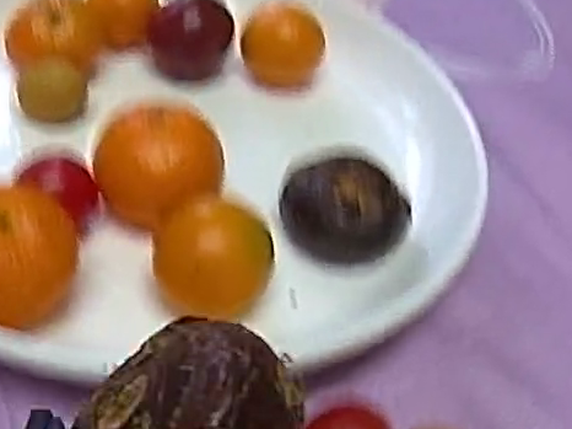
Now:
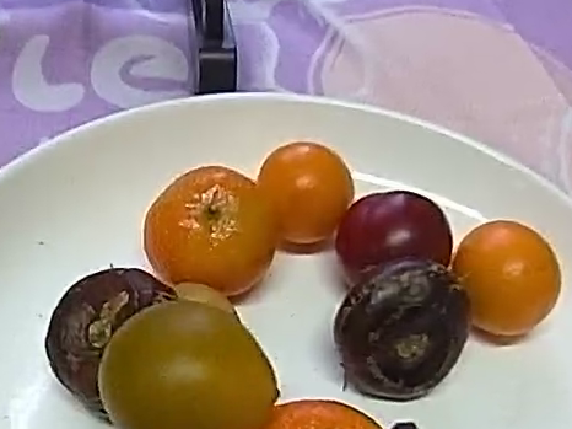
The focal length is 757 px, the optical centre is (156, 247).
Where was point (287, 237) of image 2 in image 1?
[112, 38]
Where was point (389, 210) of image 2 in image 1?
[182, 2]
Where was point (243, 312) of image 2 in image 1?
[86, 87]
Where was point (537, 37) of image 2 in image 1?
out of view
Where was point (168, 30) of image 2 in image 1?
out of view
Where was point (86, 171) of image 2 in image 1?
out of view
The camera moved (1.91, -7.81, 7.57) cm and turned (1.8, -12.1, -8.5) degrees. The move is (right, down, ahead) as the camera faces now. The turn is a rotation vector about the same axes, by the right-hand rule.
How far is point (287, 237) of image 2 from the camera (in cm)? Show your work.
In image 1: (112, 38)
Lens distortion: too large to triangulate
Depth by eye ≈ 25.9 cm
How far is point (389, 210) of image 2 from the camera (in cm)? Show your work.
In image 1: (182, 2)
Lens distortion: too large to triangulate
Depth by eye ≈ 23.4 cm
